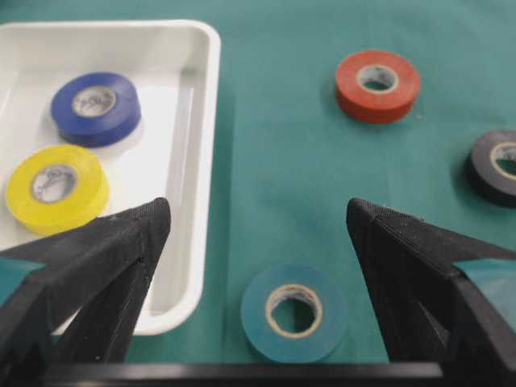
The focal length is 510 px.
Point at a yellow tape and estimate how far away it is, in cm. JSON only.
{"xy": [68, 171], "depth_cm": 41.3}
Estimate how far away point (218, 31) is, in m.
0.53
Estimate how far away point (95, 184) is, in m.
0.40
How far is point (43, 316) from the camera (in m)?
0.09
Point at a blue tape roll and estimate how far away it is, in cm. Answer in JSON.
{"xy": [95, 108], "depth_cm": 46.0}
